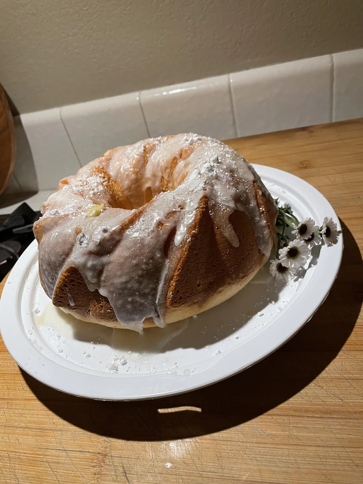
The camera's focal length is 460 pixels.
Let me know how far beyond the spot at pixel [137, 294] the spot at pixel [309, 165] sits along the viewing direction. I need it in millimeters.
Looks like 187 mm.
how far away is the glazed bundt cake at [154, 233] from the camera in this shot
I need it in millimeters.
Estimated at 450 mm.
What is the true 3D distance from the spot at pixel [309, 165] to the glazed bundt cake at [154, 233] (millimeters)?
About 296 mm apart.
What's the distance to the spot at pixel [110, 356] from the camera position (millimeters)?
Approximately 468 mm.
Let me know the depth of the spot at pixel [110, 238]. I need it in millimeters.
453 mm, roughly.
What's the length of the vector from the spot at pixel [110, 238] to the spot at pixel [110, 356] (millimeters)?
Estimated: 121 mm.
